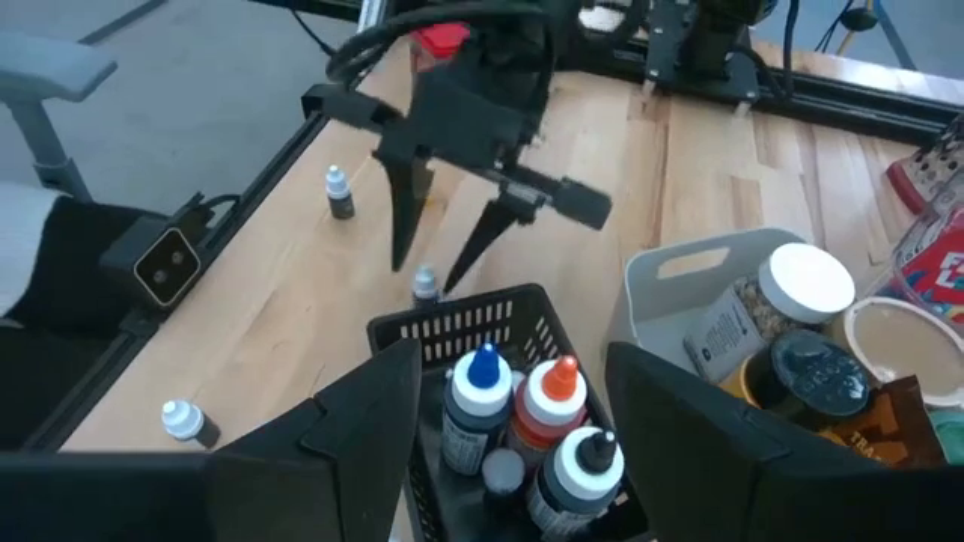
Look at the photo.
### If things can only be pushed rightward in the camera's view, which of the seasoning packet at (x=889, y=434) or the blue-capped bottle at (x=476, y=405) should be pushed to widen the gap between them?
the seasoning packet

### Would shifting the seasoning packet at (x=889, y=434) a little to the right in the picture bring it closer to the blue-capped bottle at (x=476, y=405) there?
no

